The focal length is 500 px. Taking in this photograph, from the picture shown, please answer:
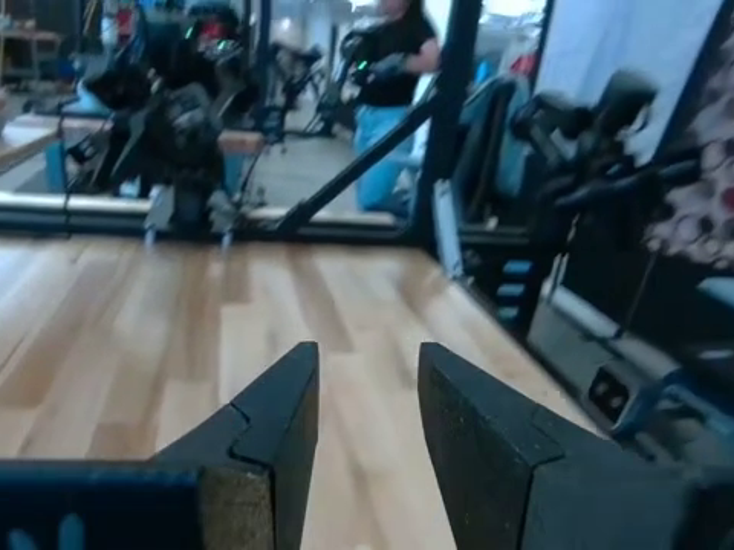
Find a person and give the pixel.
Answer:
(392, 69)

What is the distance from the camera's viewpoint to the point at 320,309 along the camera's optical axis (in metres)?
0.563

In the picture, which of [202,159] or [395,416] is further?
[202,159]

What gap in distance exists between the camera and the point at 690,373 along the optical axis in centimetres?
107.9

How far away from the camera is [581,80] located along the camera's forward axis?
7.825 ft

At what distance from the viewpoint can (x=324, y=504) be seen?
31.5 centimetres

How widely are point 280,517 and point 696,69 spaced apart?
2374 millimetres

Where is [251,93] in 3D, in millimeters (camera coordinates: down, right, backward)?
(-295, -189, -796)

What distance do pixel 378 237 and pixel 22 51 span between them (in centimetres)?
397.4

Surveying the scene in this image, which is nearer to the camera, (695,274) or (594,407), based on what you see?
(594,407)

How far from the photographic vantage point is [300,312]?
21.75 inches

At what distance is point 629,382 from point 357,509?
9.85 inches

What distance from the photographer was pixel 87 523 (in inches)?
1.37

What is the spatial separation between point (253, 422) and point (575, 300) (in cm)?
259.3

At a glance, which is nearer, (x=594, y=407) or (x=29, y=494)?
(x=29, y=494)

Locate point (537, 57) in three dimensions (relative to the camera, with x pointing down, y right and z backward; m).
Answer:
(-1.132, 0.880, -2.639)

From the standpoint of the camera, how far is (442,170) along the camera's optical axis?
2.502 feet

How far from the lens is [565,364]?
1.678 feet
